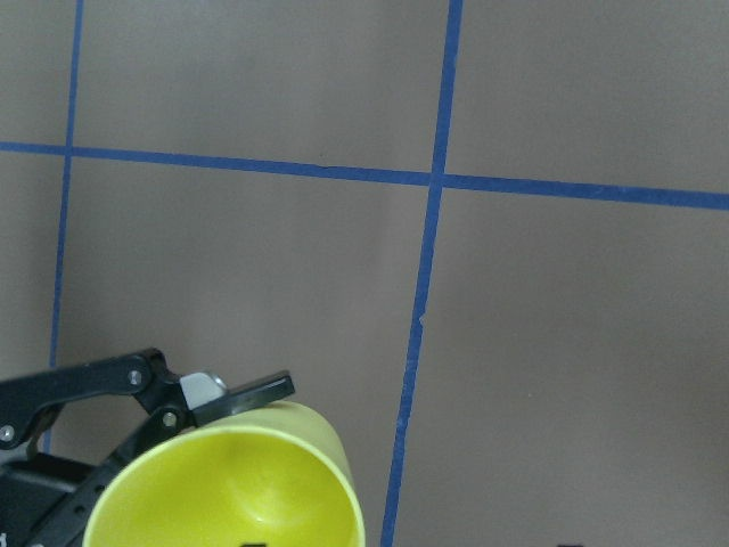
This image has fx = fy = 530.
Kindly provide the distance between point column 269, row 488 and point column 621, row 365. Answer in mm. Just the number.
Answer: 243
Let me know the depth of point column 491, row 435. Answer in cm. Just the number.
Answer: 37.6
